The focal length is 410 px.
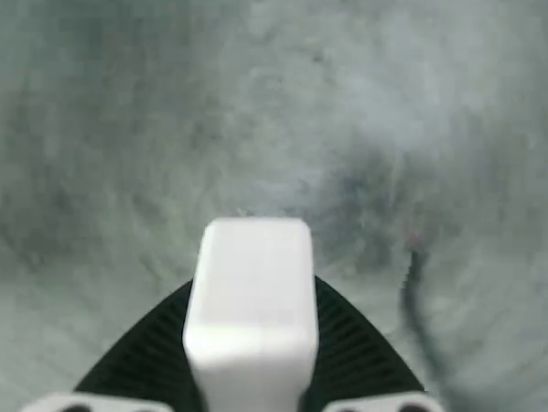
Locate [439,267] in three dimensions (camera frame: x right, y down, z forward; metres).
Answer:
(0.059, 0.022, 0.145)

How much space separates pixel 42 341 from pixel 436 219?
163 millimetres

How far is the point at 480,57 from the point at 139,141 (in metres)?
0.103

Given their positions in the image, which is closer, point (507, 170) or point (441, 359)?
point (507, 170)

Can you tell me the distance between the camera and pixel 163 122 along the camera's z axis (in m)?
0.127

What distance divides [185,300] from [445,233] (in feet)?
0.290

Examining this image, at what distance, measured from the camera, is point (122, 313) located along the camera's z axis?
0.164 meters

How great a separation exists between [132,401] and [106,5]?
0.323ft

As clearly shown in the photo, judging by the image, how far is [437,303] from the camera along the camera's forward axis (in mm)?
153

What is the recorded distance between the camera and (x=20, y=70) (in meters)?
0.122

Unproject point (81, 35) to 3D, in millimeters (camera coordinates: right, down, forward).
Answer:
(-53, -47, 117)

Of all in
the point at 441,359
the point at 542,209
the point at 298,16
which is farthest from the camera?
the point at 441,359

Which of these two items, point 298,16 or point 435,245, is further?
point 435,245

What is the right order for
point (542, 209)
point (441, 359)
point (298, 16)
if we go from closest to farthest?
point (298, 16) → point (542, 209) → point (441, 359)

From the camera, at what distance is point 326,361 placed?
3.54 inches

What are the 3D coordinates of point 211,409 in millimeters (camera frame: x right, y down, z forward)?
(-14, 45, 91)

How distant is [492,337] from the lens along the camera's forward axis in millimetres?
159

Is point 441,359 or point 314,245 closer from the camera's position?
point 314,245

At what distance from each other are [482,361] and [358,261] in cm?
7.2

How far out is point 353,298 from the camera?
0.155 m

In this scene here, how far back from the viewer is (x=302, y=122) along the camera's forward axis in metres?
0.124

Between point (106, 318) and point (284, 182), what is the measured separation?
92 millimetres

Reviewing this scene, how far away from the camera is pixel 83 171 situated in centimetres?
13.6
